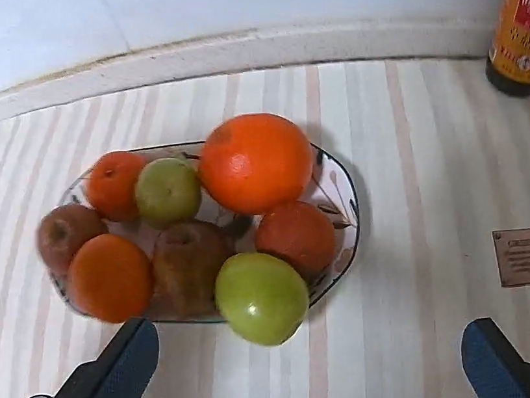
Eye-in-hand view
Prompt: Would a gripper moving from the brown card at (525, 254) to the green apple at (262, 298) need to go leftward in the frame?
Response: yes

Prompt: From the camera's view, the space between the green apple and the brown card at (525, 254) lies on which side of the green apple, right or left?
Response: right

